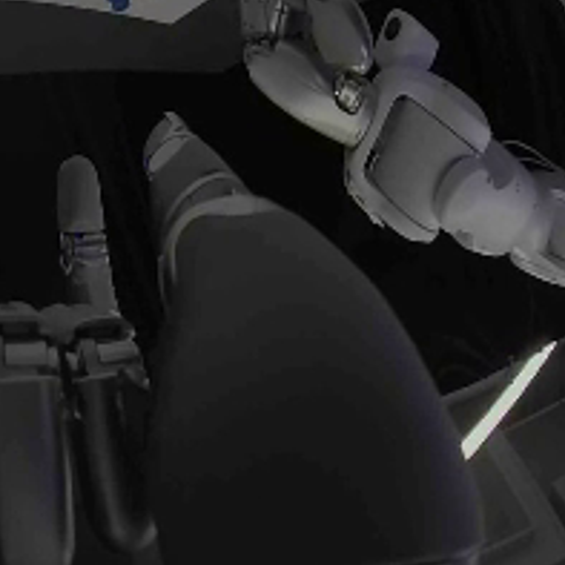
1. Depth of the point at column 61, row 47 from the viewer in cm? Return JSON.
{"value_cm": 32.9}
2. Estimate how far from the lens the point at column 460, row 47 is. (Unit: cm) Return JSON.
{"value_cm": 117.0}
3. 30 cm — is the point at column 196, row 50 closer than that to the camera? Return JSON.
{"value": false}
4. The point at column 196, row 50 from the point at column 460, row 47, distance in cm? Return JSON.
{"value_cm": 100.6}
